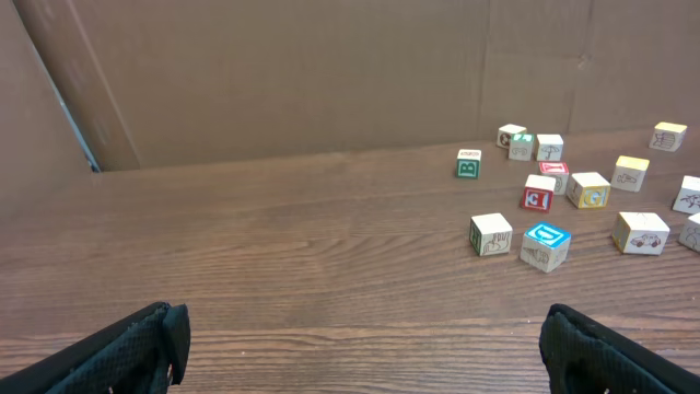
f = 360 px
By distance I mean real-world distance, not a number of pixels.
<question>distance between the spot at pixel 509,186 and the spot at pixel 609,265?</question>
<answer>~6.4in</answer>
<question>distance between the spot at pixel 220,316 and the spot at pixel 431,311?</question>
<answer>~7.5in</answer>
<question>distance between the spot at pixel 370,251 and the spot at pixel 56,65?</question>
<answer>~26.3in</answer>
